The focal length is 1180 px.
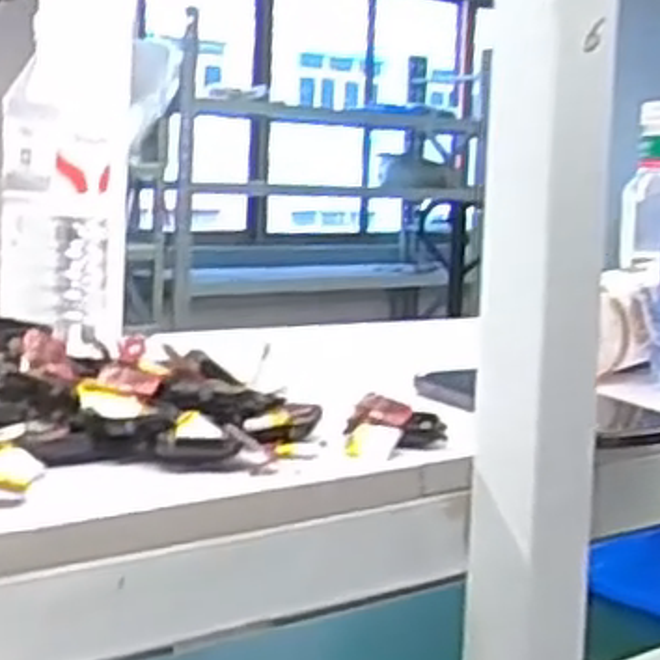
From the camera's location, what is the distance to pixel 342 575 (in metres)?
0.517

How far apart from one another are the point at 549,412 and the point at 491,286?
0.063m

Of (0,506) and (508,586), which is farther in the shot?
(508,586)

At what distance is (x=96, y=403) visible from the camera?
0.512 meters

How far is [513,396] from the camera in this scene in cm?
52.9

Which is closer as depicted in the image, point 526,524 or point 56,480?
point 56,480

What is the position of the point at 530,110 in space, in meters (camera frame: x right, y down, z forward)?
(0.088, -0.096, 0.512)

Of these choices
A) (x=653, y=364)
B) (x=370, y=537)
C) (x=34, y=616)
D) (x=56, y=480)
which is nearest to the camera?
(x=34, y=616)

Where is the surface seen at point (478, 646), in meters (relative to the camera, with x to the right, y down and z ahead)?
(0.067, 0.143, 0.552)

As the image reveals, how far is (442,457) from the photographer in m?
0.542

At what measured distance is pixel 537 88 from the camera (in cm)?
50.7

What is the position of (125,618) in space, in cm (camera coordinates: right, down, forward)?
(-7.6, 10.7, 44.9)

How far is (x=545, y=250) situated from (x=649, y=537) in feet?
3.831

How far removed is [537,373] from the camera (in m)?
0.516

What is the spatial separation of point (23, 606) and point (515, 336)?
235 millimetres

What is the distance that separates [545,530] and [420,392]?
175 mm

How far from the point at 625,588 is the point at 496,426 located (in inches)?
44.97

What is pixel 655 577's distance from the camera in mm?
1603

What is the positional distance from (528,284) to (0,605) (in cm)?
25.3

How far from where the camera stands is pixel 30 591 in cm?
42.8

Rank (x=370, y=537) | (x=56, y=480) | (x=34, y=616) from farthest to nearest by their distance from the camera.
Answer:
1. (x=370, y=537)
2. (x=56, y=480)
3. (x=34, y=616)

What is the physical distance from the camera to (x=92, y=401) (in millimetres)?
513

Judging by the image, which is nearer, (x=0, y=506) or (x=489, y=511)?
(x=0, y=506)
